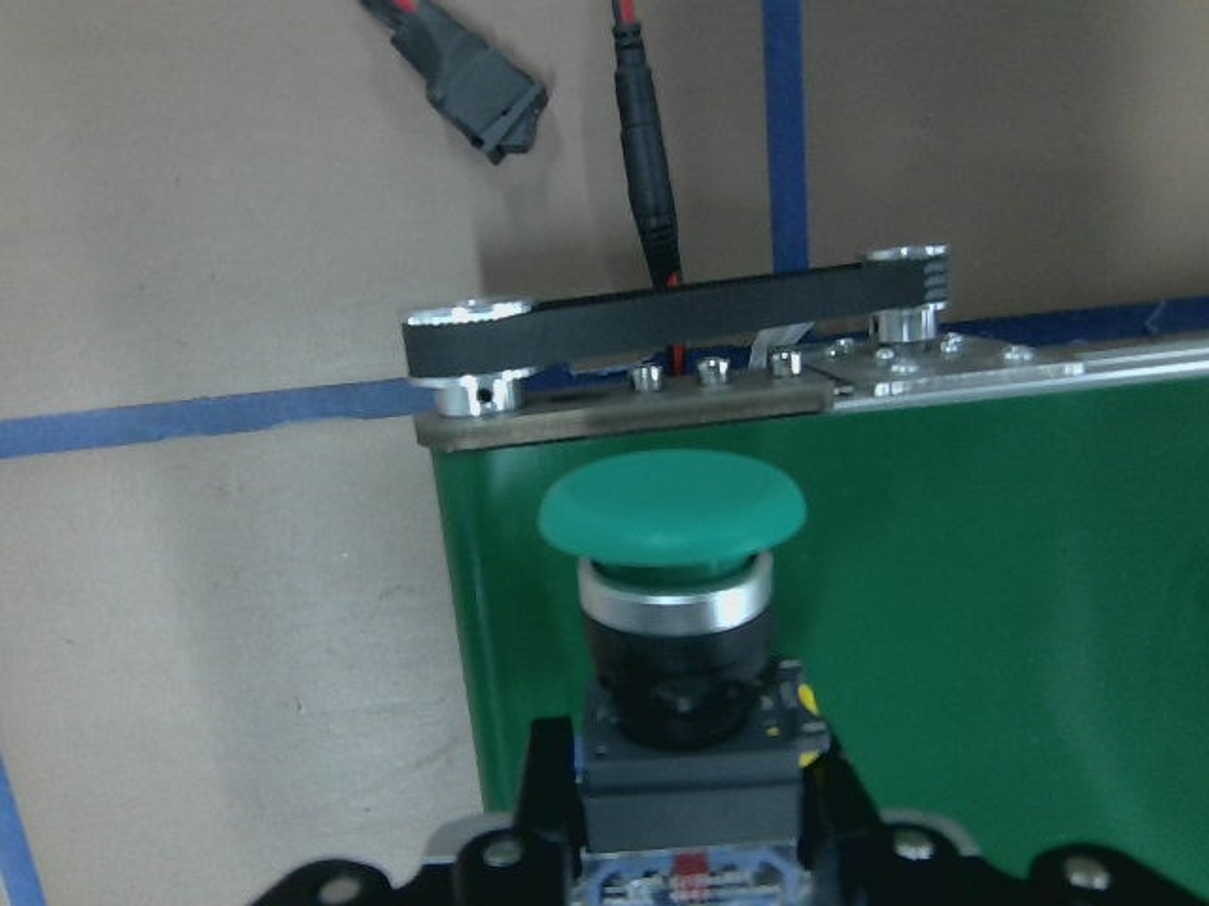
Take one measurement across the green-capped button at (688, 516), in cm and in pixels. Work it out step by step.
Actual span ≈ 4.2 cm
Edge pixels: (539, 516), (803, 516)
Span in the image = 803 - 539 = 264 px
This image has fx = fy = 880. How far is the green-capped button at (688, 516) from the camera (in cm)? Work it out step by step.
Distance = focal length · actual span / span in the image = 880 · 4.2 / 264 = 14.0 cm
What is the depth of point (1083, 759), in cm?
20.1
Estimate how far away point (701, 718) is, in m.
0.133
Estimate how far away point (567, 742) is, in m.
0.147
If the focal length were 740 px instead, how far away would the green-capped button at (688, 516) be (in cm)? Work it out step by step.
Distance = focal length · actual span / span in the image = 740 · 4.2 / 264 = 11.8 cm
